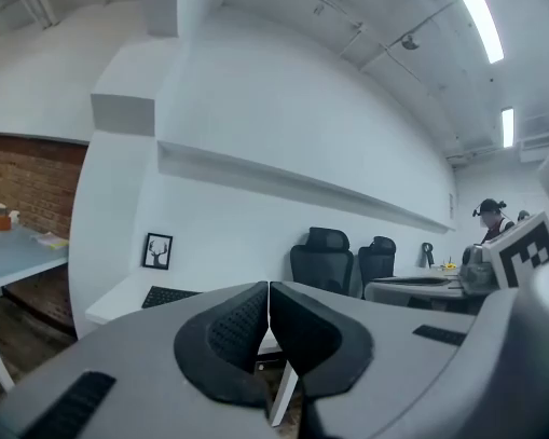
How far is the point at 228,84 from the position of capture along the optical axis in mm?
820

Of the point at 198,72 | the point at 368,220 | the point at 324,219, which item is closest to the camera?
the point at 198,72

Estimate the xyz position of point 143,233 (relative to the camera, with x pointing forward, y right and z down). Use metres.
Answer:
(0.780, -0.743, 0.096)

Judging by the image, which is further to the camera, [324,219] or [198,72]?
[324,219]

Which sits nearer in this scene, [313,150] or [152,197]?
[152,197]

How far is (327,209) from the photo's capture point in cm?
133.2

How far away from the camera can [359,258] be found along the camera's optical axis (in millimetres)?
1331

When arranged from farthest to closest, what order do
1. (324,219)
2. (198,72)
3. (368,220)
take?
(368,220) → (324,219) → (198,72)

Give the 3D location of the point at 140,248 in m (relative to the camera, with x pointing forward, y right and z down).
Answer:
(0.761, -0.751, 0.182)

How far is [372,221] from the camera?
62.13 inches

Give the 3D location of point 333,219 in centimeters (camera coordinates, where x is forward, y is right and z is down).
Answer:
(136.0, 50.9, 0.5)

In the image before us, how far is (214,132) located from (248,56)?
0.731 meters

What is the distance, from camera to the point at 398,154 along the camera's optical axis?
60.69 inches

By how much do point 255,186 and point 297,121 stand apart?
551 mm

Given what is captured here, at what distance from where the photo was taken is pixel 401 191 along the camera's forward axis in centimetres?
154.5

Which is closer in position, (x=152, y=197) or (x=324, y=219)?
(x=152, y=197)

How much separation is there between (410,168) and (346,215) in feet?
4.024

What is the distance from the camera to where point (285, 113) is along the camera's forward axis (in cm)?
97.8

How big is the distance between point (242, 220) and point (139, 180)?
64.4cm

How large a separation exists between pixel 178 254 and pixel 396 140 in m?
2.407

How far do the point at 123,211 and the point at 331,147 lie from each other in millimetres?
1398

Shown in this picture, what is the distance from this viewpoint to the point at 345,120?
1.203 metres

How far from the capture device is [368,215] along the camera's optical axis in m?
1.550
